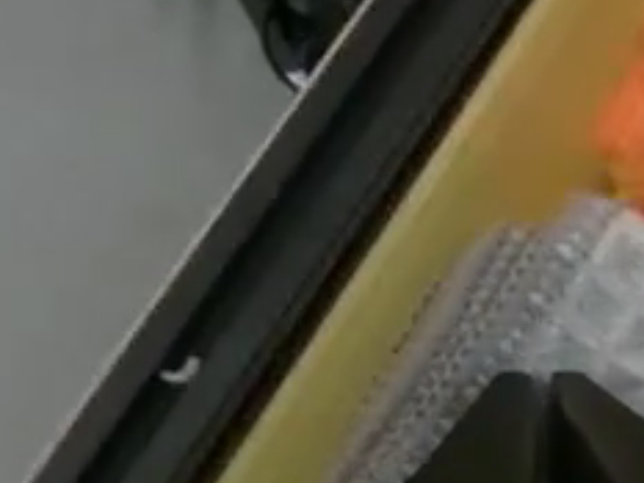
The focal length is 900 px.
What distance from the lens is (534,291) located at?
0.106m

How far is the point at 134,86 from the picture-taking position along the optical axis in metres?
1.205

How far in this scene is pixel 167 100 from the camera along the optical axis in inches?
46.74

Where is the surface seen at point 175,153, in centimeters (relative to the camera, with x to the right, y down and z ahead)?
(-17.7, -11.0, 116.4)

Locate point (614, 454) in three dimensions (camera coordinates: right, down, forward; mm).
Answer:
(27, 19, 78)

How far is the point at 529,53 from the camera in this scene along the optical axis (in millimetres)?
107

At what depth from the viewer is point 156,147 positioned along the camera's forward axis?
117.3 cm

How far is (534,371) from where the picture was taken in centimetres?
10.4

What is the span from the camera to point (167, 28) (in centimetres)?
121.7

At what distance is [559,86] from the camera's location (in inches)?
4.36

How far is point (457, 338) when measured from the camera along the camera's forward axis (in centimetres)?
10.7

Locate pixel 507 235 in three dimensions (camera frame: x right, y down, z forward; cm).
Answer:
(2.3, -0.1, 10.9)
